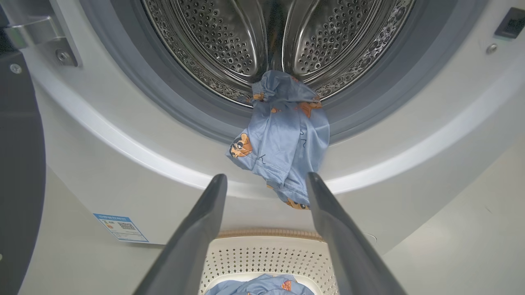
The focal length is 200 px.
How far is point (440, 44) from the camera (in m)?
0.16
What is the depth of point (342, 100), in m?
0.24
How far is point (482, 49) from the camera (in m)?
0.16
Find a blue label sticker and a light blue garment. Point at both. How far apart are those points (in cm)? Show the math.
Blue label sticker: pixel (119, 224), depth ≈ 34.9 cm
Light blue garment: pixel (277, 148), depth ≈ 24.2 cm
Difference in the image plane ≈ 30.0 cm
Depth difference = 34.9 - 24.2 = 10.7 cm
Total distance = sqrt(difference in the image plane^2 + depth difference^2) = sqrt(30.0^2 + 10.7^2) = 31.9 cm
